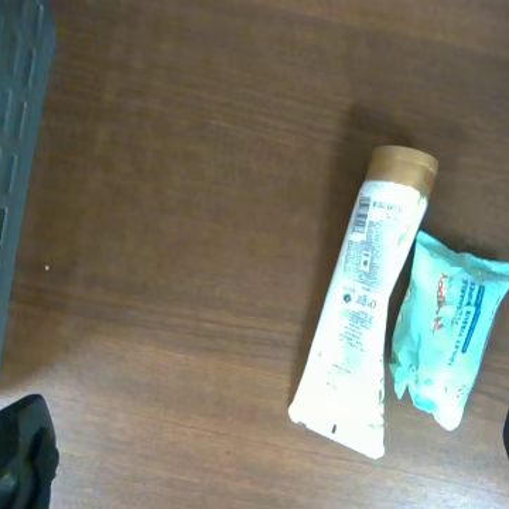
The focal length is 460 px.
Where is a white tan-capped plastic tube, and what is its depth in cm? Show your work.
Location: (340, 398)
Edge pixels: (334, 439), (389, 148)
Size in pixels = √((389 − 334)² + (439 − 148)²) = 296 px
Actual size ≈ 21.0 cm
Depth = focal length × actual size / size in pixels = 460 × 21.0 / 296 = 32.6 cm
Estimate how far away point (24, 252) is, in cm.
35.2
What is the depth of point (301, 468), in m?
0.35
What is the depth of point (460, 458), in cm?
35.8
